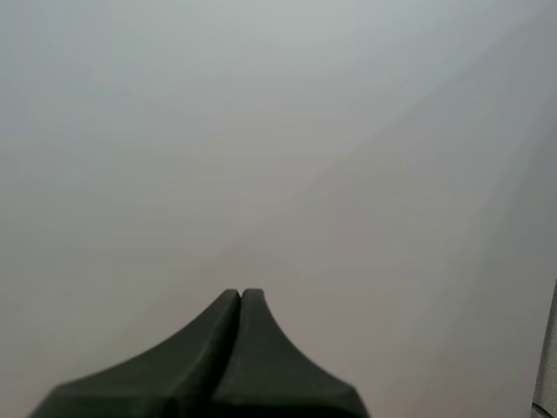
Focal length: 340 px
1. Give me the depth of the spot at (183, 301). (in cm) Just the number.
42.5
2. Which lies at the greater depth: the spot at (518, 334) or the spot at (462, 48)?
spot at (518, 334)
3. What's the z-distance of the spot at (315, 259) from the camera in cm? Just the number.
42.0
